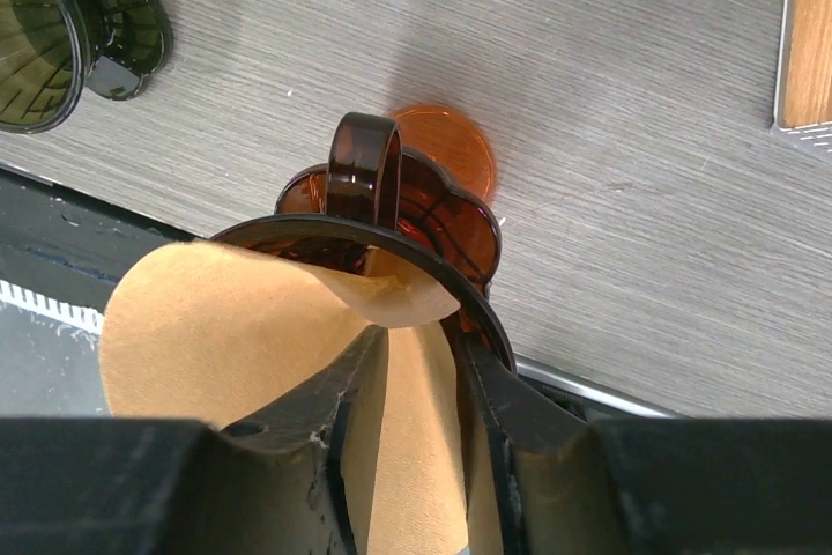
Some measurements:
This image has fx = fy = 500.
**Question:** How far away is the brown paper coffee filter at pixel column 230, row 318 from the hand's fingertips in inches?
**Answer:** 2.2

